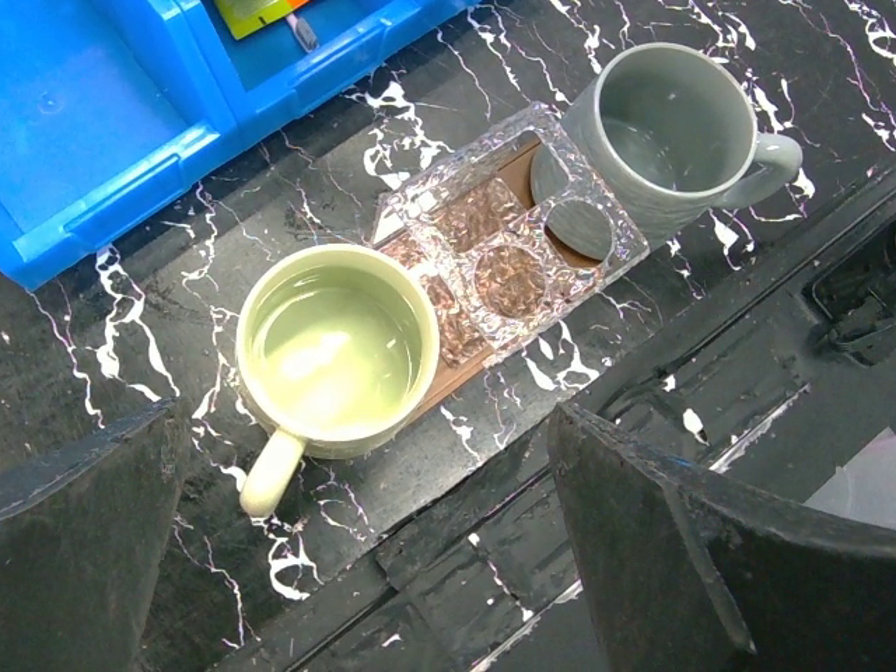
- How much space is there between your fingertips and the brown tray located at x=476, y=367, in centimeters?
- 22.8 centimeters.
